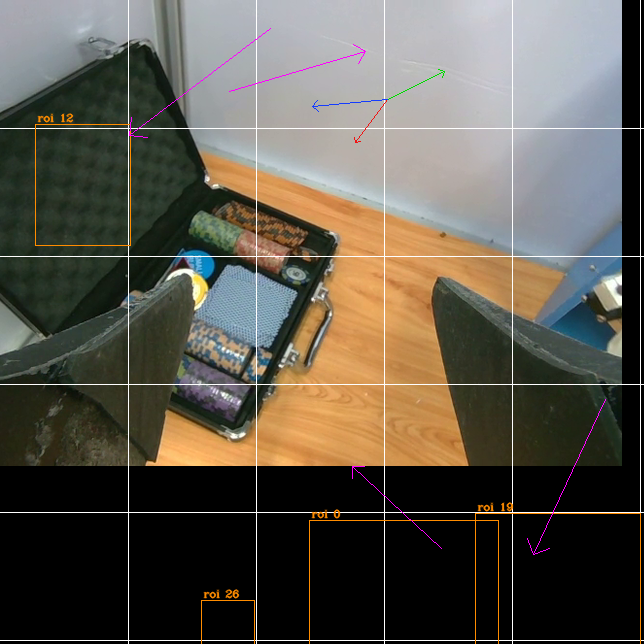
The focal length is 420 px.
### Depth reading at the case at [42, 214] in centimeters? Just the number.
41.2

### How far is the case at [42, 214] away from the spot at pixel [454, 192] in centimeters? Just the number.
55.5

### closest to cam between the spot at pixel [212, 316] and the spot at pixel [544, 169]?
spot at pixel [212, 316]

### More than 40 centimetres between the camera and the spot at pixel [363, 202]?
yes

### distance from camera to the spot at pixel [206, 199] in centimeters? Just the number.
60.1

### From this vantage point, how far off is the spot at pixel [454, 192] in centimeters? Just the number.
66.5

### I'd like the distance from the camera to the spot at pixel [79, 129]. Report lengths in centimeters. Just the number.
44.0

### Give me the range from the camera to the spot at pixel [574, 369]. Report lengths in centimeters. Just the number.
7.3

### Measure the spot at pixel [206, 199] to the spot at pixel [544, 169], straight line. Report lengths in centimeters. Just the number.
48.5

